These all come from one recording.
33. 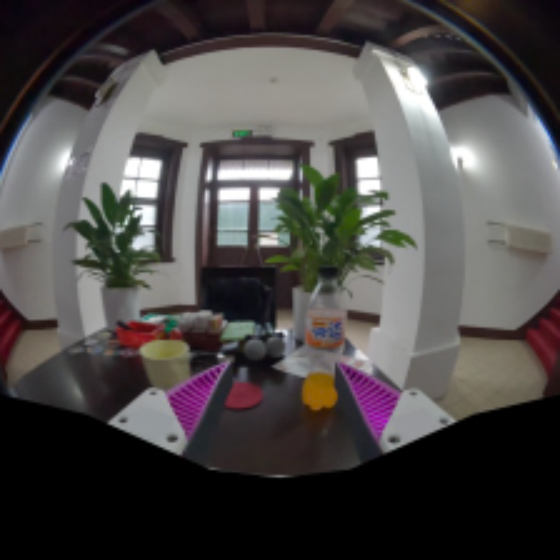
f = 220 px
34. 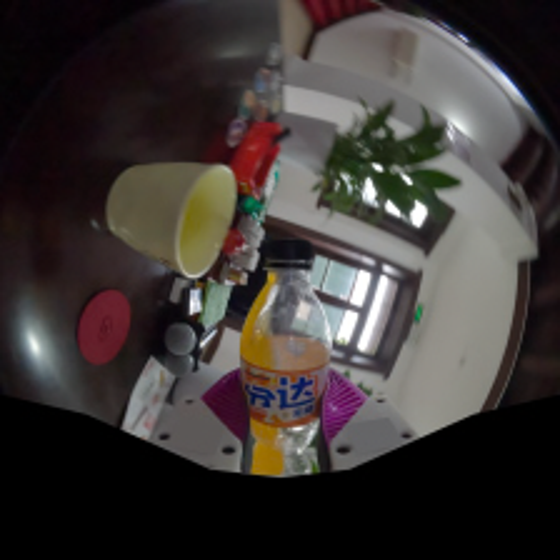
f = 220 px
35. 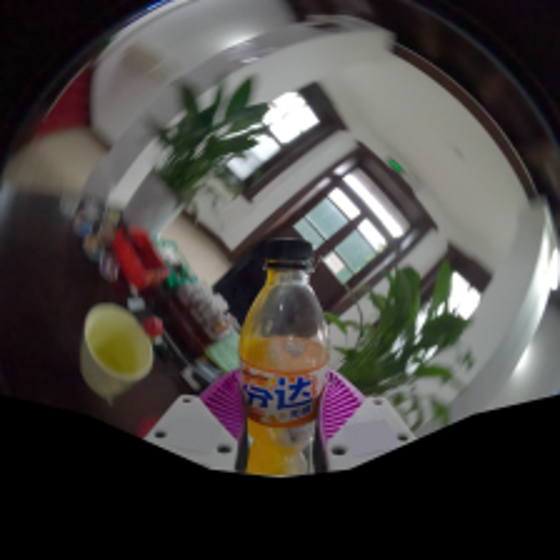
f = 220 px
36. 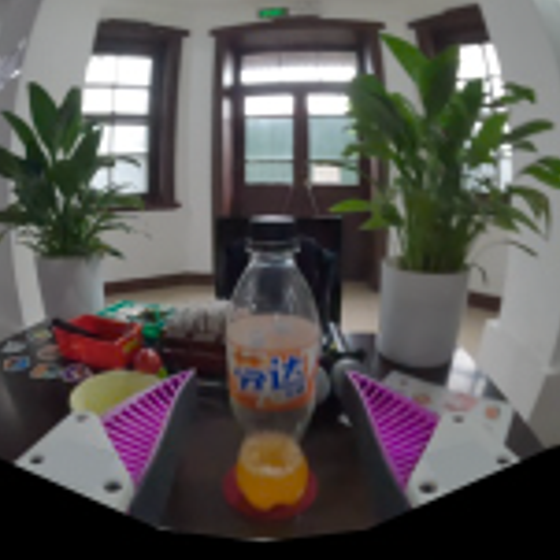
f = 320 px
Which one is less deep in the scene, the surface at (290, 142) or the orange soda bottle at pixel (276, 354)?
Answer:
The orange soda bottle at pixel (276, 354).
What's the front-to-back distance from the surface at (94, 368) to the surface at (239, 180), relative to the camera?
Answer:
3.54 meters.
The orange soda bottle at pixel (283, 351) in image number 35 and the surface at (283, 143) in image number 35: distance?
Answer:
4.12 meters.
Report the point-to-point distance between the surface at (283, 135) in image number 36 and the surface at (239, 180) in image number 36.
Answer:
0.81 meters.
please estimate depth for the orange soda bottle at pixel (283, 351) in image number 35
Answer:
0.10 meters.
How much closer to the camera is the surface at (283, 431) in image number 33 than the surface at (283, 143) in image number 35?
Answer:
3.17 meters.
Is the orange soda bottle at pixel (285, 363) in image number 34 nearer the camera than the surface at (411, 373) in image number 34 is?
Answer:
Yep.
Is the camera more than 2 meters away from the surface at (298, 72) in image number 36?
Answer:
Yep.
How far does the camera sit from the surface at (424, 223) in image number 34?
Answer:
3.39 meters.
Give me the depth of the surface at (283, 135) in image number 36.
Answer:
3.81 meters.
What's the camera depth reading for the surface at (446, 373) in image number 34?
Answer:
2.18 meters.
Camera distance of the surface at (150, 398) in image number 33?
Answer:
0.08 meters.
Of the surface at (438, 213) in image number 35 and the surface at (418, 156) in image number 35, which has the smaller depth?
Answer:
The surface at (418, 156) in image number 35.
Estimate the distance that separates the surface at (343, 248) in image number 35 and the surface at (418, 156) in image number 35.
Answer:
2.22 meters.
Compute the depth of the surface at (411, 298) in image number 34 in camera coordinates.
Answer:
3.51 meters.
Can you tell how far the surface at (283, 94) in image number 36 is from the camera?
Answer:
3.63 meters.
